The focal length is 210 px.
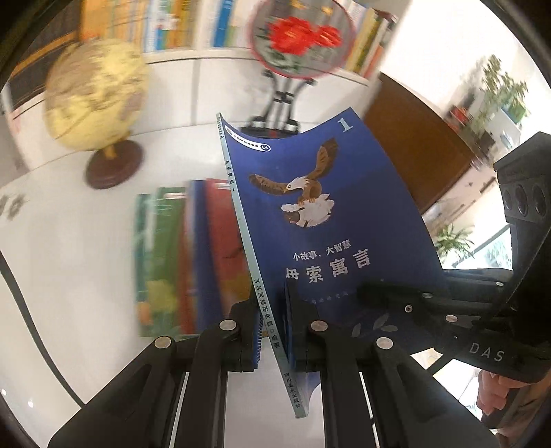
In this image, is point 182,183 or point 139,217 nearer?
point 139,217

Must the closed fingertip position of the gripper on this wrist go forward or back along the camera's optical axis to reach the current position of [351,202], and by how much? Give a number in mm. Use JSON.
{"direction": "forward", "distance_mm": 26}

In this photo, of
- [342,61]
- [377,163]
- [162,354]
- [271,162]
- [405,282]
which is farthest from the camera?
[342,61]

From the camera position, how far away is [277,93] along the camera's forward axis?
38.1 centimetres

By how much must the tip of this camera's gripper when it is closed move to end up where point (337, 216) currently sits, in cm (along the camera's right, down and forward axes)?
(5.0, -4.5, 2.8)

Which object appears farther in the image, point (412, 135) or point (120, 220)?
point (412, 135)

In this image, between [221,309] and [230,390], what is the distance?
0.354 feet

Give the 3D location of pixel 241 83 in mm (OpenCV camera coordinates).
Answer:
(-72, -334, 399)

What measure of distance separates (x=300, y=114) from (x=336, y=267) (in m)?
0.53

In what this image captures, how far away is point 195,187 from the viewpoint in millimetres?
297

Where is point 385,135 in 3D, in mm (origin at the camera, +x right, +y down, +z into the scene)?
(339, -286, 533)

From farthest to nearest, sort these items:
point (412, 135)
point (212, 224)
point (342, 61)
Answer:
point (412, 135), point (342, 61), point (212, 224)

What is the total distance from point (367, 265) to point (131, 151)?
1.439ft

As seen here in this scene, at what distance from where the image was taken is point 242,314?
8.8 cm

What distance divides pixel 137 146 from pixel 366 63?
652 millimetres

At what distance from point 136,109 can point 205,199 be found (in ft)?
0.60

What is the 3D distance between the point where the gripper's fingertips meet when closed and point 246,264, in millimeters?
124

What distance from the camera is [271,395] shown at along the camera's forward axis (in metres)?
0.20

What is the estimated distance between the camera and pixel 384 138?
0.54 m

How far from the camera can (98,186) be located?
28.9cm

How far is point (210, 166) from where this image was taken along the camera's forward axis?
38.1cm

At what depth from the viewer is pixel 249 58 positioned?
0.34 metres

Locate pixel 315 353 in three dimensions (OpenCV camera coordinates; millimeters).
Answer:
(16, 46, 68)

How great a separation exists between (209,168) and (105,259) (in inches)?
9.78

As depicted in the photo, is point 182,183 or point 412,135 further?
point 412,135

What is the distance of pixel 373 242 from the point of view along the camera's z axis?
14.3 centimetres

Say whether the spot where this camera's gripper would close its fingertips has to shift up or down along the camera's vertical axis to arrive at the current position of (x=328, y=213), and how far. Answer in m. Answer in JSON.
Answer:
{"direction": "up", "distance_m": 0.047}
